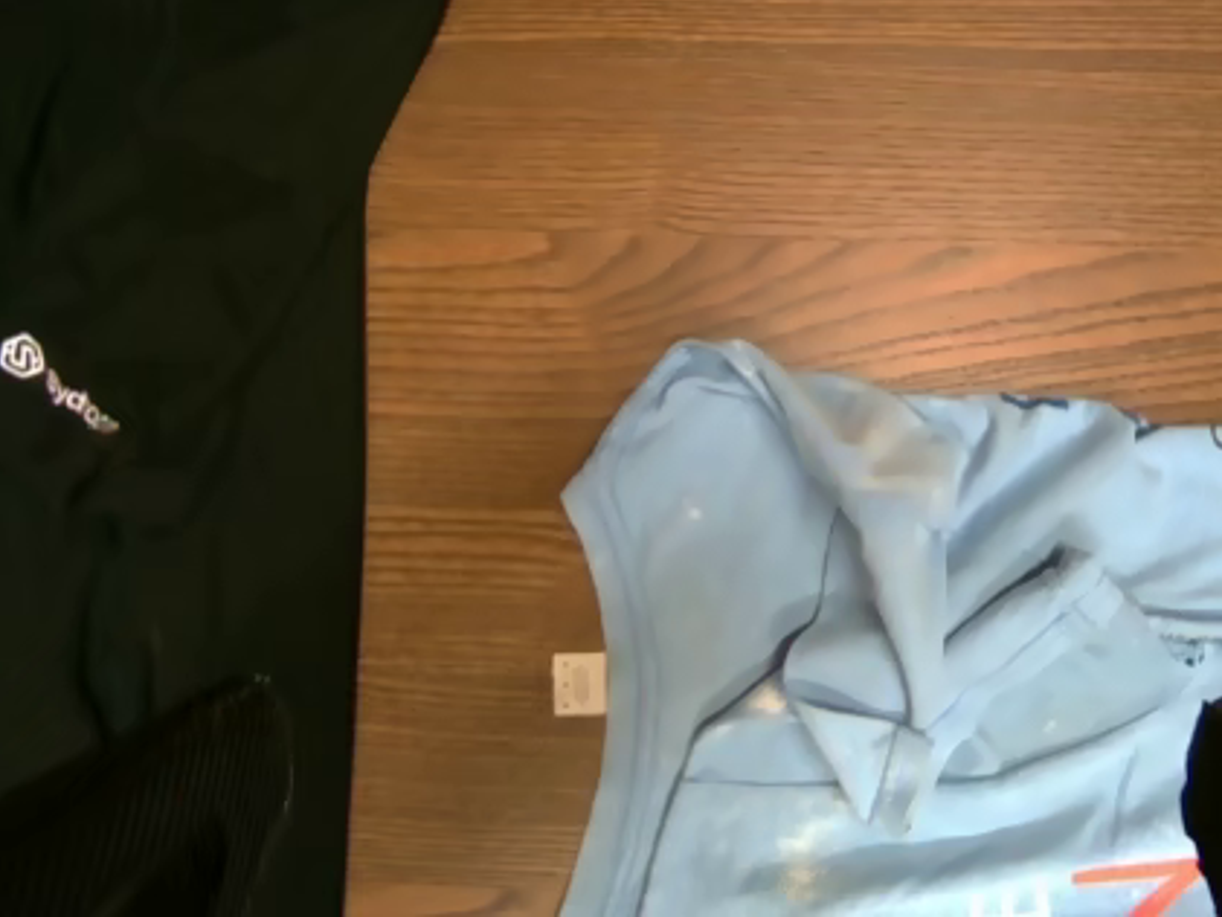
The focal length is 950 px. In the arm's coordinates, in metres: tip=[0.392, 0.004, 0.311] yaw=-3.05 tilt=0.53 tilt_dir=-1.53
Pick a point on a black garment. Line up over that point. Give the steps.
Black garment: pixel (74, 309)
Going straight down, the gripper lands at: (718, 530)
Gap right in the image ~ -0.274 m
Gap up in the image ~ 0.091 m
Image right, in the arm's axes = (cos(yaw), sin(yaw)) = (cos(-3.05), sin(-3.05)) = (-0.996, -0.091)
Image up, in the arm's axes = (-sin(yaw), cos(yaw)) = (0.091, -0.996)
Move = gap right * image right + gap up * image up = -0.274 * (-0.996, -0.091) + 0.091 * (0.091, -0.996) = (0.281, -0.066) m
New position = tip + move = (0.392, 0.004) + (0.281, -0.066) = (0.673, -0.062) m
Distance to move = sqrt(0.281**2 + (-0.066)**2) = 0.289 m
Already lined up (within 0.02 m)? 0.289 >= 0.02, so no
